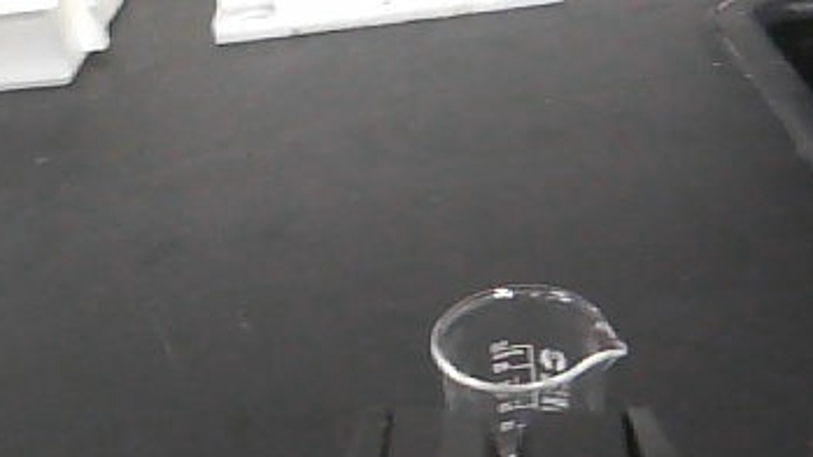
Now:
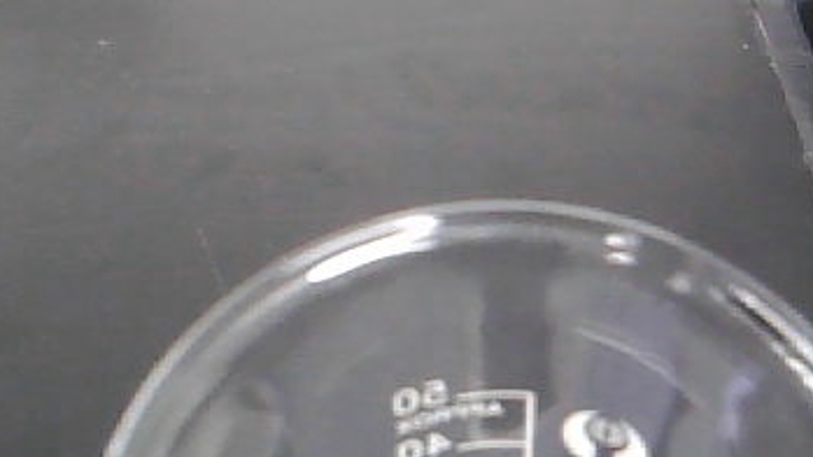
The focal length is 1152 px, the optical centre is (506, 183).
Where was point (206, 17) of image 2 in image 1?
[150, 123]
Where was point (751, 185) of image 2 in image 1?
[746, 183]
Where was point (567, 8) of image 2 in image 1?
[526, 61]
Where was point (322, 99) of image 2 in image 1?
[277, 175]
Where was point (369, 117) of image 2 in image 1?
[328, 184]
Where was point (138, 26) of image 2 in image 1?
[79, 141]
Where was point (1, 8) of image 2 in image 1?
out of view
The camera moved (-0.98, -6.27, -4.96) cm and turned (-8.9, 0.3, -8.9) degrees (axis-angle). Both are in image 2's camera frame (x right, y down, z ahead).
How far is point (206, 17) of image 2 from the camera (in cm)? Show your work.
Match in image 1: (150, 123)
Lens distortion: small
Corrected for the turn = (150, 123) rotated by (8.9, -0.3, 8.9) degrees = (163, -116)
Parallax in y = -116 - 17 = -133 px
Pixels from centre = -116 - 183 = -299 px
Depth = (focal length * move down - pixels from centre * move ahead) / parallax = (1152 * (-6.27) - (-299) * (-4.96)) / (-133) = (-7223.04 - 1483.04) / (-133) = -8706.08 / (-133) = 65.5 cm
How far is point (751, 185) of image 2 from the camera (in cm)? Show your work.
Match in image 1: (746, 183)
Lens distortion: small
Corrected for the turn = (746, 183) rotated by (8.9, -0.3, 8.9) degrees = (753, 41)
Parallax in y = 41 - 185 = -144 px
Pixels from centre = 41 - 183 = -142 px
Depth = (focal length * move down - pixels from centre * move ahead) / parallax = (1152 * (-6.27) - (-142) * (-4.96)) / (-144) = (-7223.04 - 704.32) / (-144) = -7927.36 / (-144) = 55.1 cm
